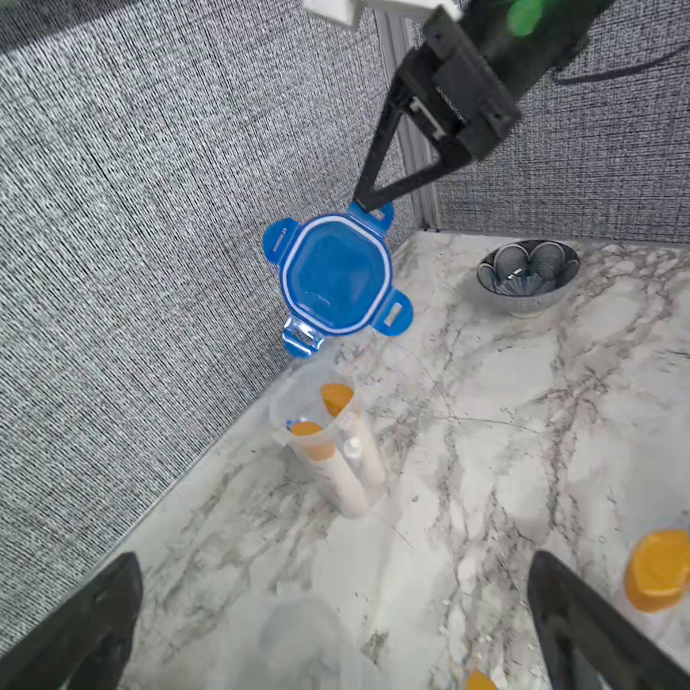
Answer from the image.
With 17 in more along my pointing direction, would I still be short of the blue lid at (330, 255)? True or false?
False.
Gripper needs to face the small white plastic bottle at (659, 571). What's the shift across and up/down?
Right: 6.5 in, then down: 3.5 in.
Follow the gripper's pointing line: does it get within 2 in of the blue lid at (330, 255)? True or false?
True.
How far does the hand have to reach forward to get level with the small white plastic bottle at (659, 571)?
2.4 in.
